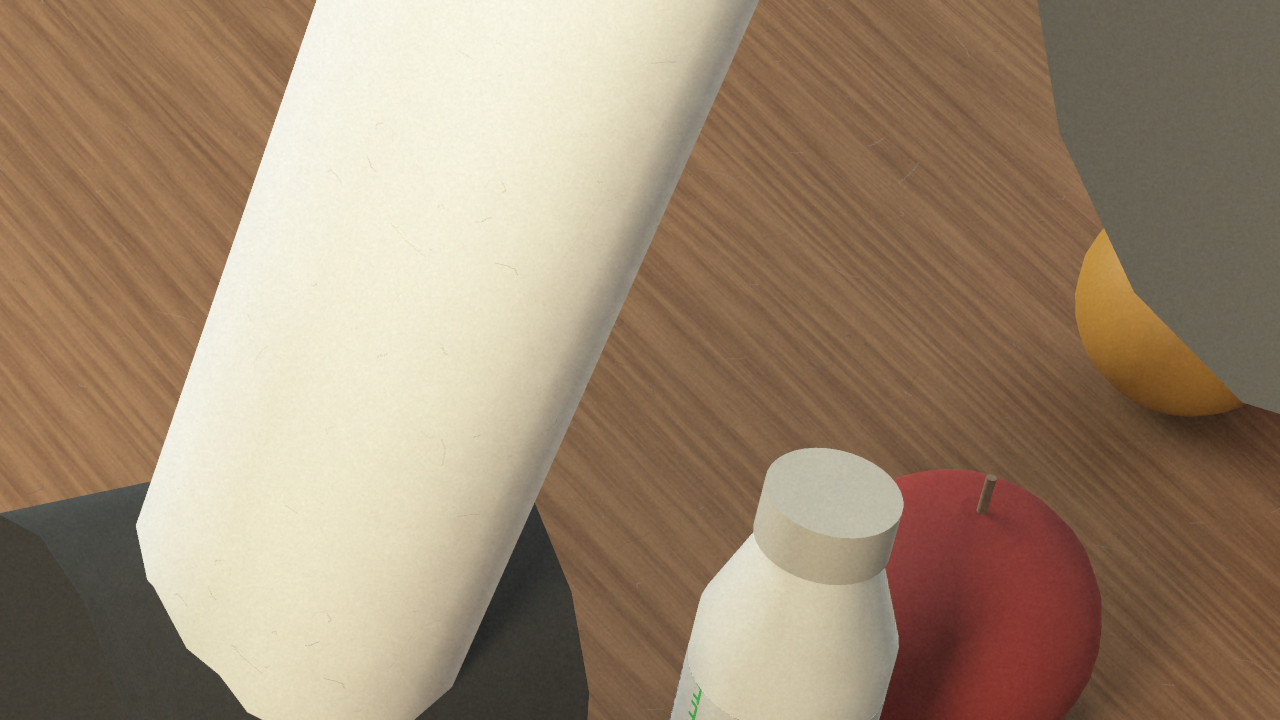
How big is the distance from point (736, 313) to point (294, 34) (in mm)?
163

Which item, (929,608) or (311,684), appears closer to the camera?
(311,684)

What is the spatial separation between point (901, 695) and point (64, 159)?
11.95 inches

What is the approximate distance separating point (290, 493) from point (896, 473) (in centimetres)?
36.7

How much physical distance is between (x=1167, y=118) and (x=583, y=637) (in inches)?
24.39

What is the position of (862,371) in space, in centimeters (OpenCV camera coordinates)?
(5.9, 0.3, 120.7)

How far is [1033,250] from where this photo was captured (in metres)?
1.267

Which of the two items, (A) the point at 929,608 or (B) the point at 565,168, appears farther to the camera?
(A) the point at 929,608

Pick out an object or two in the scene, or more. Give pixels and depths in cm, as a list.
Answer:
- bottle (801,601): 95.9 cm

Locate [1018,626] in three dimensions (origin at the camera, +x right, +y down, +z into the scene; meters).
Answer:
(0.087, 0.062, 1.045)

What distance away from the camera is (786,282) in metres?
1.233

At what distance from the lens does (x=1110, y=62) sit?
1.636 feet

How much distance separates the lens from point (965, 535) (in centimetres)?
105.2

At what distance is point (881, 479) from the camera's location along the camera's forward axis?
96.6 cm

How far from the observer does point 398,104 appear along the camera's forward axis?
759 millimetres

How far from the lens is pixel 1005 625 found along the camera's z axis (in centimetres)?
104.4

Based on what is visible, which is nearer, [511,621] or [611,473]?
[511,621]

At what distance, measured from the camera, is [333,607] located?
2.791 feet
